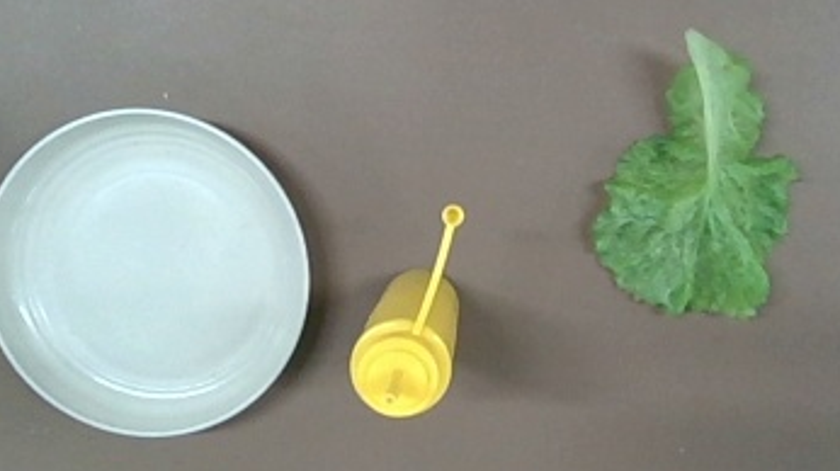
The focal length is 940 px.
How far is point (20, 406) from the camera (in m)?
0.593
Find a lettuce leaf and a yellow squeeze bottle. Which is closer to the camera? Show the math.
Lettuce leaf: at (685, 231), depth ≈ 55.8 cm
Yellow squeeze bottle: at (399, 360), depth ≈ 43.1 cm
Depths: 43.1 < 55.8
Closer to the camera: yellow squeeze bottle
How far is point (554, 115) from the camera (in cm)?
57.1
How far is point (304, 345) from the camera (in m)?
0.587
